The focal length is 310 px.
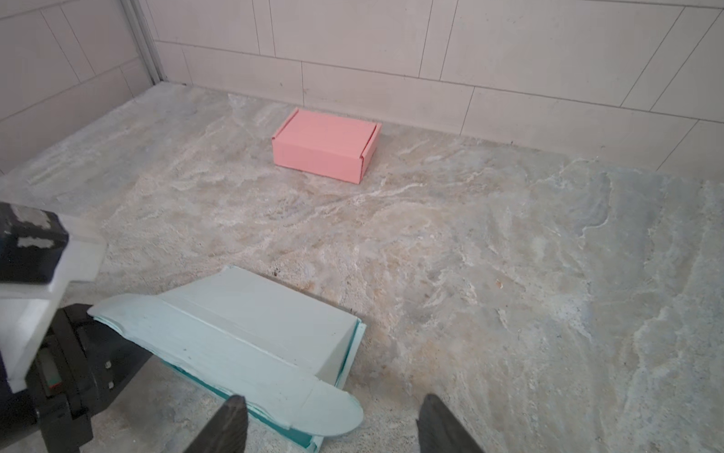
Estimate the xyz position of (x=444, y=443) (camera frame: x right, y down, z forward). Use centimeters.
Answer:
(1.9, 4.8, 7.4)

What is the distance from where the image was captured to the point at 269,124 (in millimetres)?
595

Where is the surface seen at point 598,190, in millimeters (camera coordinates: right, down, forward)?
(349, -49, 508)

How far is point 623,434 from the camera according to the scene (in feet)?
0.923

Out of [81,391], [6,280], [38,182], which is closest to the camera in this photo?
[6,280]

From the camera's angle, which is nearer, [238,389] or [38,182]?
[238,389]

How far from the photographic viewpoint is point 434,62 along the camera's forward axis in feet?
1.857

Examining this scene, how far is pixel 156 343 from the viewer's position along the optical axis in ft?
0.580

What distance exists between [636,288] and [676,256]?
90 mm

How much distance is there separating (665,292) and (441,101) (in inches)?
16.00

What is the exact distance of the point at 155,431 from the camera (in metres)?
0.241

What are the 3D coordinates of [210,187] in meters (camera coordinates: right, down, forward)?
(-0.240, -0.057, 0.459)

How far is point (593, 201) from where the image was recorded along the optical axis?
490 mm

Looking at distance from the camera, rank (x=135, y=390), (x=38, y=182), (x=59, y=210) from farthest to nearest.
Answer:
1. (x=38, y=182)
2. (x=59, y=210)
3. (x=135, y=390)

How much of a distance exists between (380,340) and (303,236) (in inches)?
6.38

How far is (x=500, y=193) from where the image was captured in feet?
1.603

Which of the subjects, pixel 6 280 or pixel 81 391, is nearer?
pixel 6 280

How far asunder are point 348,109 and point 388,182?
0.815 ft

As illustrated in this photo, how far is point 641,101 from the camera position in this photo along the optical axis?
522 millimetres

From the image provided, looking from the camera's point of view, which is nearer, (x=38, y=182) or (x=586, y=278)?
(x=586, y=278)

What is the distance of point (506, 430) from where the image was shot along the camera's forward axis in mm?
273

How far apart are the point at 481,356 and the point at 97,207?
0.540 metres

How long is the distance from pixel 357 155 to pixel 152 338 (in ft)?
1.144
